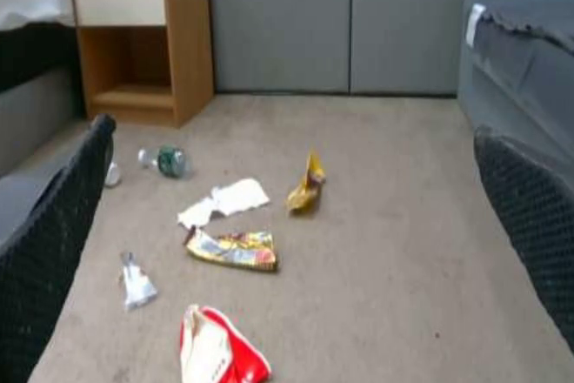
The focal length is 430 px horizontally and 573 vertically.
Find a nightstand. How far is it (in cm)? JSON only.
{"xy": [155, 90], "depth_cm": 158.8}
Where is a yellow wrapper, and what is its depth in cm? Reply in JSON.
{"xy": [303, 197], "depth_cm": 98.6}
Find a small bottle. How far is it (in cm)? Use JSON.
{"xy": [169, 159], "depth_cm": 113.4}
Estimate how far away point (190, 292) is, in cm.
76.9
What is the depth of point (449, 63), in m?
1.570
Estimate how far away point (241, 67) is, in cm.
171.3
